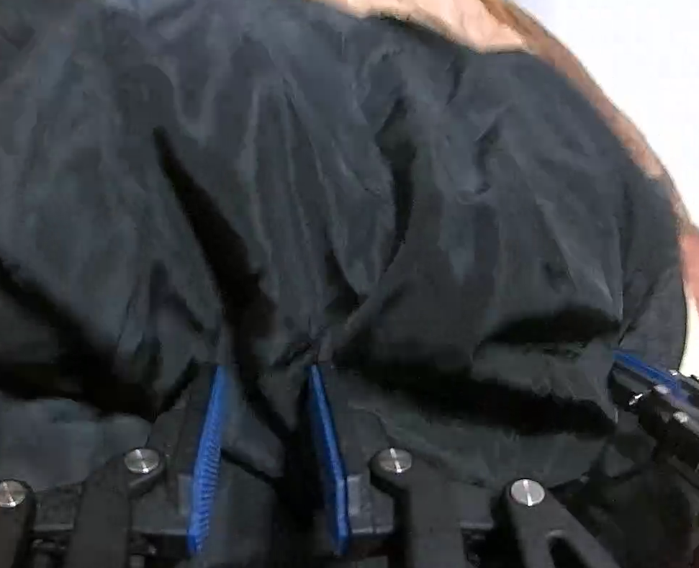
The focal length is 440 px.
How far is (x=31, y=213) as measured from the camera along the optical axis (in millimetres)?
80

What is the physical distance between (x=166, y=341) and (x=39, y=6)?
0.429ft

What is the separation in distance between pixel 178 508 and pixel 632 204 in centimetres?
26.0

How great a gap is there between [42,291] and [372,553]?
3.35 inches

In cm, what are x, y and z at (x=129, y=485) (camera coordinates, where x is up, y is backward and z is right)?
(-3.6, -6.4, -3.6)

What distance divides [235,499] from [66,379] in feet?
0.175

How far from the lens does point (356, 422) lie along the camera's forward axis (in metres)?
0.089

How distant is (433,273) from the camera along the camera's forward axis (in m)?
0.122

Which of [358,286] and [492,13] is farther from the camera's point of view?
[492,13]

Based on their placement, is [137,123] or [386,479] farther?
[137,123]

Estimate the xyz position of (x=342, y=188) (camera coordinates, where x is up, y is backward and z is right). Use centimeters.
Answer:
(2.7, -12.5, -0.2)

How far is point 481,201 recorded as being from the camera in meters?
0.142

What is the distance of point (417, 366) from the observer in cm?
12.0

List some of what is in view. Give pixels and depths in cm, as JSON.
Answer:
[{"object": "large black padded jacket", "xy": [267, 169], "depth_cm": 11.4}]

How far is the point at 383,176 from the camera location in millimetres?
138

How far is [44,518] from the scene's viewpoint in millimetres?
54

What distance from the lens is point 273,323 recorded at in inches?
4.23

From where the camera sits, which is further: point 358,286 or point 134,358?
point 358,286
